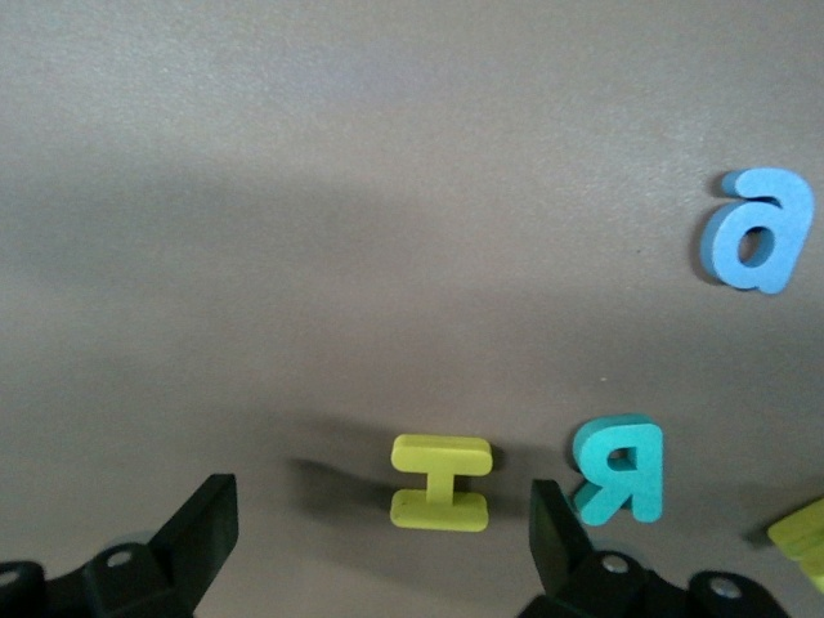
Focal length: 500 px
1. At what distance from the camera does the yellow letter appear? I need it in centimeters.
15.9
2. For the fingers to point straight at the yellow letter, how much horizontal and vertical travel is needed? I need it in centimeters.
right: 1.8 and up: 0.9
